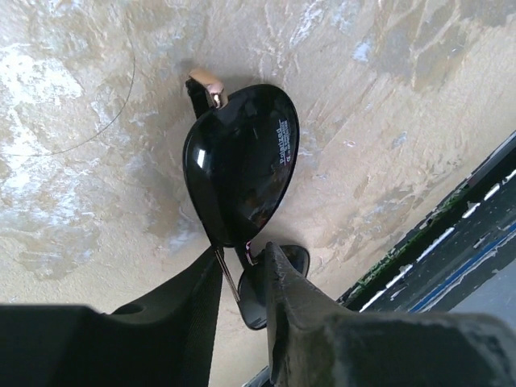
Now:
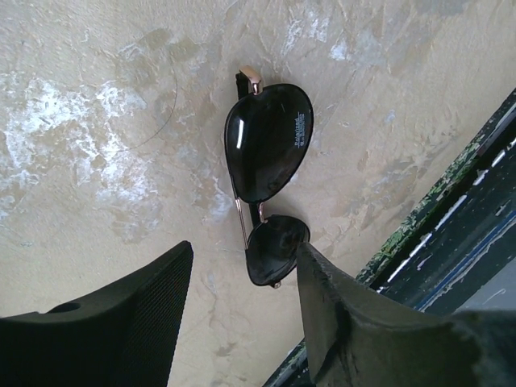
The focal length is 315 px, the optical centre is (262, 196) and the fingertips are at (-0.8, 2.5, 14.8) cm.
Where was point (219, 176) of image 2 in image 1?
[184, 199]
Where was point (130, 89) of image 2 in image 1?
[55, 63]
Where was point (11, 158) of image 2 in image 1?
out of view
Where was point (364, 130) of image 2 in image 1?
[369, 152]
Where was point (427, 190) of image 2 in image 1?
[418, 221]
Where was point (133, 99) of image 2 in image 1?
[60, 79]
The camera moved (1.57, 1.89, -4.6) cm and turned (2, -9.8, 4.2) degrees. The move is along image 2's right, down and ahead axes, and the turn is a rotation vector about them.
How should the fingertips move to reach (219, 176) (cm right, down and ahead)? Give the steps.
Match in image 1: (184, 199)
Lens distortion: small
Without the rotation = (184, 199) rotated by (-2, 9.8, -4.2) degrees = (240, 213)
Shift in y = 213 - 176 = 37 px
Pixels from centre = 213 - 196 = 17 px
Depth = (focal length * move down - pixels from centre * move ahead) / shift = (315 * 1.89 - 17 * (-4.6)) / 37 = (595.35 - (-78.2)) / 37 = 673.55 / 37 = 18.2 cm
Right of the camera = (x - centre x) * depth / focal length = (219 - 262) * 18.2 / 315 = -2.5 cm
Down from the camera = (y - centre y) * depth / focal length = (176 - 196) * 18.2 / 315 = -1.2 cm
From the fingertips = (right, down, depth) - fingertips = (-2.5, -1.2, 18.2) - (-0.8, 2.5, 14.8) = (-1.7, -3.7, 3.4) cm
Between the fingers? no
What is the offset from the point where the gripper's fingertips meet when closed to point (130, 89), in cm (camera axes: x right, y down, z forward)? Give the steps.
Match in image 1: (55, 63)
Lens distortion: small
Without the rotation = (55, 63) rotated by (-2, 9.8, -4.2) degrees = (119, 99)
Shift in x = 119 - 130 = -11 px
Pixels from centre = 119 - 262 = -143 px
Depth = (focal length * move right - pixels from centre * move ahead) / shift = (315 * 1.57 - (-143) * (-4.6)) / (-11) = (494.55 - 657.8) / (-11) = -163.25 / (-11) = 14.8 cm
Right of the camera = (x - centre x) * depth / focal length = (130 - 262) * 14.8 / 315 = -6.2 cm
Down from the camera = (y - centre y) * depth / focal length = (89 - 196) * 14.8 / 315 = -5.0 cm
From the fingertips = (right, down, depth) - fingertips = (-6.2, -5.0, 14.8) - (-0.8, 2.5, 14.8) = (-5.4, -7.5, 0.0) cm
Between the fingers? no
